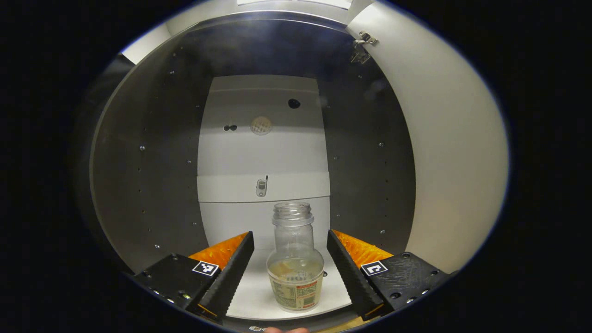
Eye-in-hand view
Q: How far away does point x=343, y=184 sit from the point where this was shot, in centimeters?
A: ~30.3 centimeters
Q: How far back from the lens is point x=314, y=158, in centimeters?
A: ~36.0 centimeters
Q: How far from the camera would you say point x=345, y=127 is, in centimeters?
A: ~27.7 centimeters
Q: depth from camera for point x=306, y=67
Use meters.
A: ~0.312 meters
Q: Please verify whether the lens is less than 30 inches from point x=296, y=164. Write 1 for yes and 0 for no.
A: 1
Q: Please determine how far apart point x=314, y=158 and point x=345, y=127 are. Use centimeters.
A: ~12.0 centimeters
